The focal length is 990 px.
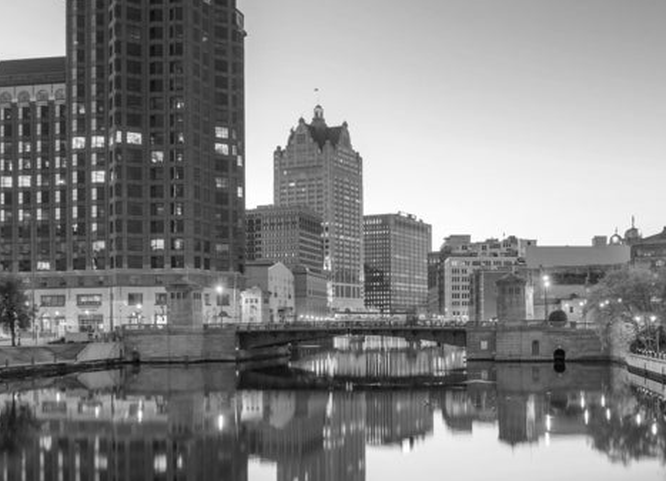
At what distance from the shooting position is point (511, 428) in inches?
2760

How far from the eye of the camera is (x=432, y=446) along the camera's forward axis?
212ft

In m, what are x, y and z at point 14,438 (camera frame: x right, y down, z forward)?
(-20.72, 13.10, 68.81)

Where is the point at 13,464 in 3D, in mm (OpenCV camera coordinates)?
(-17419, 12383, 57614)

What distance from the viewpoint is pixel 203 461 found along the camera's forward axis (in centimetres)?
5858

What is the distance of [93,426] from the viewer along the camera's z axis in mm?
76788

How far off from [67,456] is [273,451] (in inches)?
468

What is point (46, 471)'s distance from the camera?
55.1 m

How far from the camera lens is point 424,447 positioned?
6395cm

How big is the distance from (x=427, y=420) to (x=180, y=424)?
1919 centimetres

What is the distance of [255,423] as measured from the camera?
78258 millimetres

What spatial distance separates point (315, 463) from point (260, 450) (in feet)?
21.2

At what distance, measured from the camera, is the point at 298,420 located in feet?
266

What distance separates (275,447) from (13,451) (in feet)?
51.1

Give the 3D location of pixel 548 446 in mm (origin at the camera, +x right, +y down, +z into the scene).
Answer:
(13488, 12880, 60778)

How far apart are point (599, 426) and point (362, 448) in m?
17.2

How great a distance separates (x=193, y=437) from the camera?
69837 millimetres
